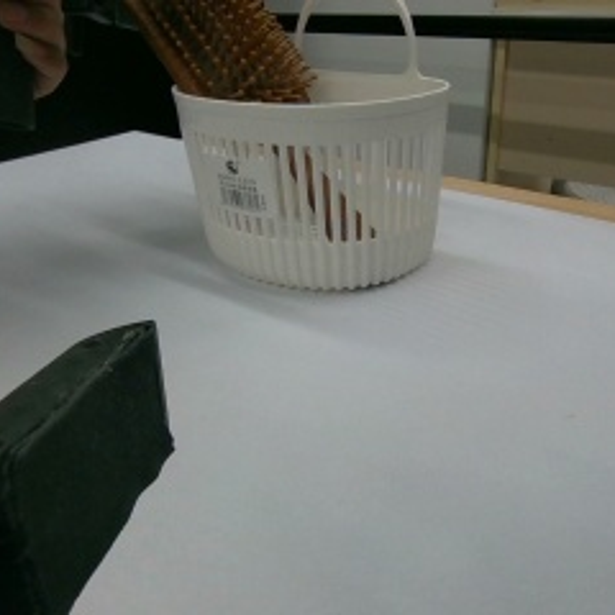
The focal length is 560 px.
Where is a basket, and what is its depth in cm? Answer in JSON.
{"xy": [316, 172], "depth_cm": 27.3}
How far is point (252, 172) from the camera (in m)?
0.28
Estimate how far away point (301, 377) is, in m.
0.24
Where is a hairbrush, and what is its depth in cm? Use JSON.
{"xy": [229, 57], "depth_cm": 31.2}
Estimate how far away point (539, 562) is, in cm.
16.4
